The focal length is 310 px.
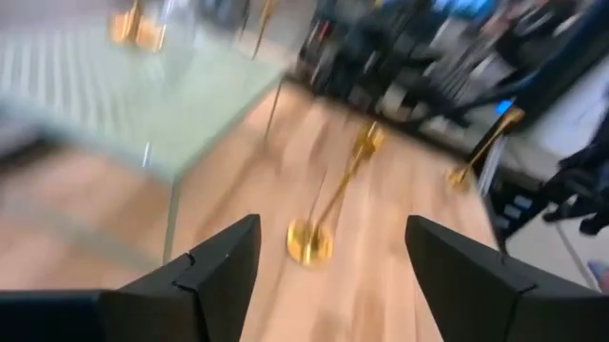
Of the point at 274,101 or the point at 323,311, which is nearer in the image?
the point at 323,311

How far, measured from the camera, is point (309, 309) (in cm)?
31.6

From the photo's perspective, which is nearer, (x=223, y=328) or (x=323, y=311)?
(x=223, y=328)

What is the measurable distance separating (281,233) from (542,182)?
60.9 cm

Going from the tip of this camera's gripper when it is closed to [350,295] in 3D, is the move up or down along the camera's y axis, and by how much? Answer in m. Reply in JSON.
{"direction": "down", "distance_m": 0.116}

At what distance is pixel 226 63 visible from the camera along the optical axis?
357 millimetres

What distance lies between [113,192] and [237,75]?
0.594ft

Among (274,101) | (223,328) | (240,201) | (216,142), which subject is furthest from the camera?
(274,101)

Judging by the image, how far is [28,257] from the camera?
0.26 m

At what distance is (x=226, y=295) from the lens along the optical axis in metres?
0.07

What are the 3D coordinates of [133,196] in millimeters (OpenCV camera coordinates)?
(-183, 23, 323)

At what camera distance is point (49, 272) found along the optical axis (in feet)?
0.85

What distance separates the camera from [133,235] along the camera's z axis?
30.3 centimetres

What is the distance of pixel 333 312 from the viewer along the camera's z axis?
12.65 inches

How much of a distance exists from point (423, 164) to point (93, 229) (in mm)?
500

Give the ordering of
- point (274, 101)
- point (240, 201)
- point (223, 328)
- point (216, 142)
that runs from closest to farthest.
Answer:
point (223, 328) < point (216, 142) < point (240, 201) < point (274, 101)

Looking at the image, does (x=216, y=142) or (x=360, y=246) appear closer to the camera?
(x=216, y=142)

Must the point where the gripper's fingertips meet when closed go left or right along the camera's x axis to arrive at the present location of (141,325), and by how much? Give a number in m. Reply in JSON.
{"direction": "left", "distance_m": 0.033}

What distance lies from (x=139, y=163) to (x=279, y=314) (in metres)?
0.19

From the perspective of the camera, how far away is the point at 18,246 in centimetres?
26.5

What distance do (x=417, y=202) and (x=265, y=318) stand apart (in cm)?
29.9

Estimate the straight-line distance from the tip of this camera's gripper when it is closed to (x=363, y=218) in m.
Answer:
0.33

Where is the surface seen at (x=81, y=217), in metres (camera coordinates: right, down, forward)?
(-0.221, 0.042, 0.298)

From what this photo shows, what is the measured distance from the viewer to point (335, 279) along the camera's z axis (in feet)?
1.14

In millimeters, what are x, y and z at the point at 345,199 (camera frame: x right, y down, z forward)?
(55, 35, 438)

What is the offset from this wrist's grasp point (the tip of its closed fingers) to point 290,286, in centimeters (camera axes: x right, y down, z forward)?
(-2.8, 10.0, 21.6)

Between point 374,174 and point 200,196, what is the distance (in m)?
0.27
